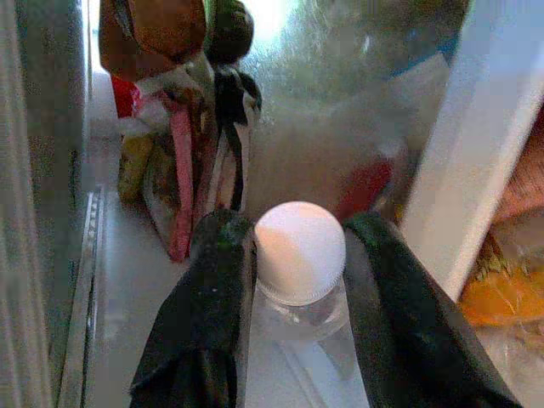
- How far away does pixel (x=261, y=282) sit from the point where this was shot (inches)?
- 3.7 inches.
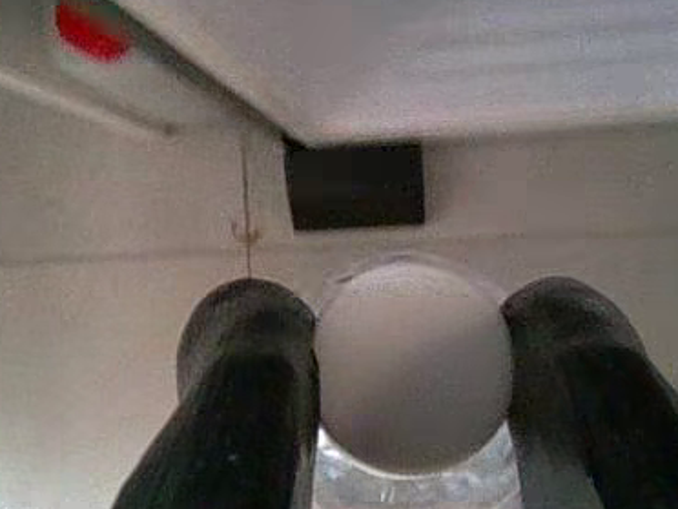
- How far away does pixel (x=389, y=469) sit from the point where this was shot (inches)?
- 3.5 inches.
